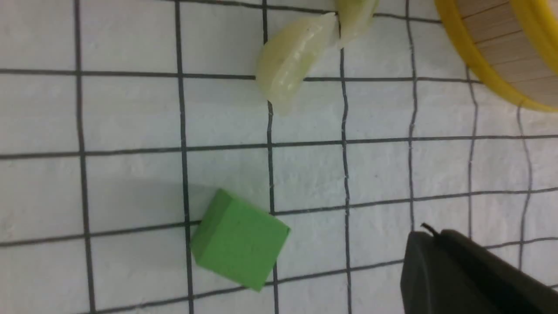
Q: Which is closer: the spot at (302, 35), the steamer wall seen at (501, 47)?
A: the spot at (302, 35)
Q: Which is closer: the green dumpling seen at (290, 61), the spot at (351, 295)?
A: the green dumpling seen at (290, 61)
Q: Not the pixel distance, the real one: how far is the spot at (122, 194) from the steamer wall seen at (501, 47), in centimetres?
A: about 24.3 centimetres
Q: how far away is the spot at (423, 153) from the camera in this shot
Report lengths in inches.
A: about 10.5 inches
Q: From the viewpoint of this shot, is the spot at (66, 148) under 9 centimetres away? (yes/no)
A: no
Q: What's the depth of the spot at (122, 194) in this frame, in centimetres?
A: about 20.5 centimetres
